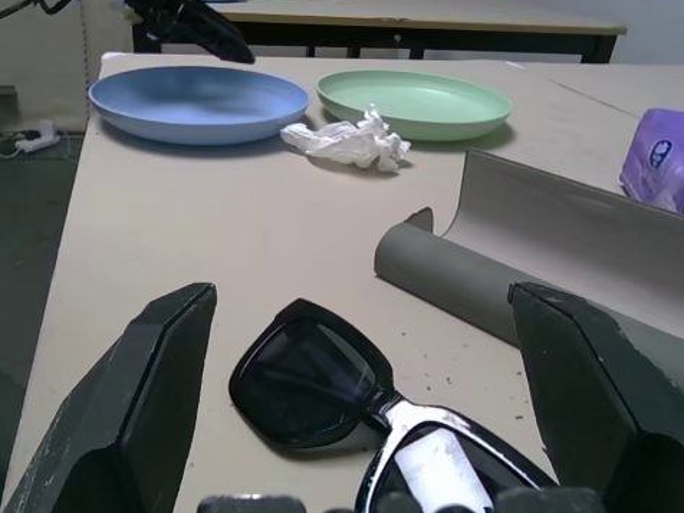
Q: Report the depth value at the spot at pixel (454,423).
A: Along the camera's viewing axis, the spot at pixel (454,423) is 18.4cm out.
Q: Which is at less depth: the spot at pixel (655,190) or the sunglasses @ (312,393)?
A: Of the spot at pixel (655,190) and the sunglasses @ (312,393), the camera is closer to the sunglasses @ (312,393).
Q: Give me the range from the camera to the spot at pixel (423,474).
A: The camera is separated from the spot at pixel (423,474) by 17.3cm.
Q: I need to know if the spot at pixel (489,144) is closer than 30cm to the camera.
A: no
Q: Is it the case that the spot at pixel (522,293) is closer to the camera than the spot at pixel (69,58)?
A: yes
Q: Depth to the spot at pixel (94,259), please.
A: The range from the camera to the spot at pixel (94,259) is 27.5cm.
